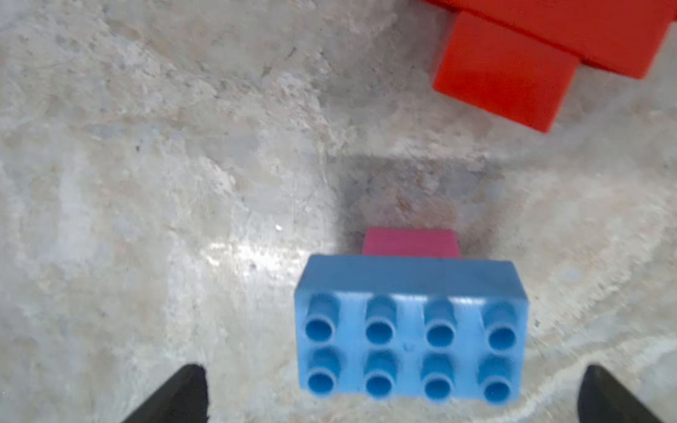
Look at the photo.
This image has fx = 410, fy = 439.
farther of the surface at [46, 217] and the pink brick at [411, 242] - the surface at [46, 217]
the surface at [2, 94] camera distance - 16 cm
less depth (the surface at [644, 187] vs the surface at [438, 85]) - the surface at [438, 85]
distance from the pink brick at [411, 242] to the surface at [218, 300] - 8 cm
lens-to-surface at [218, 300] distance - 17 cm
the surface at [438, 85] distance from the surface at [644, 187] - 9 cm
